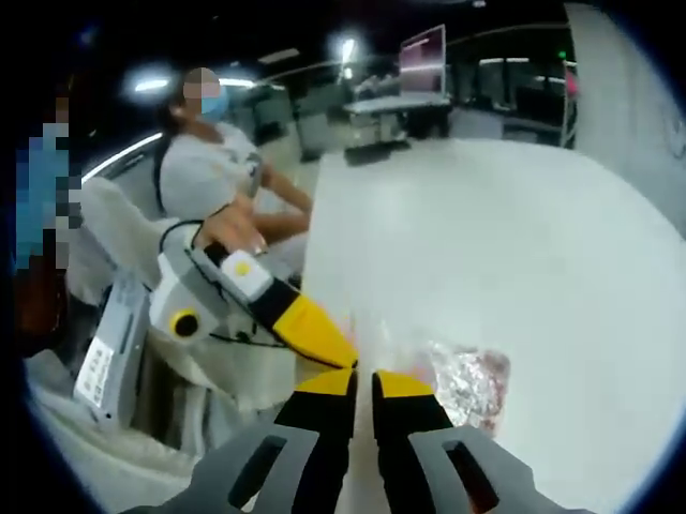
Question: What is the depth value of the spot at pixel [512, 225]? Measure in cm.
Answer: around 22.7cm

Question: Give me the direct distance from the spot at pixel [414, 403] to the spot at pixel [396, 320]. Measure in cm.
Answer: around 9.5cm

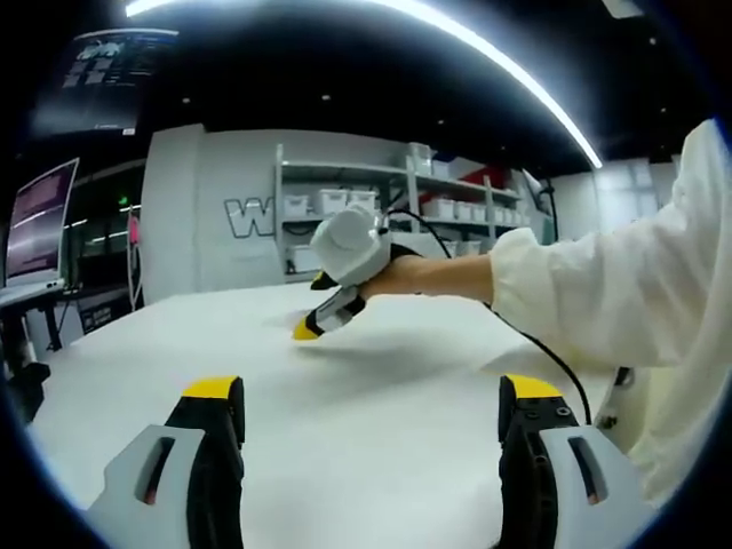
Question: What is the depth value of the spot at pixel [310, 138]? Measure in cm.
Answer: around 281.0cm

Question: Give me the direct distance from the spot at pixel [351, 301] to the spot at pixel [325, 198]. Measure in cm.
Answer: around 220.2cm

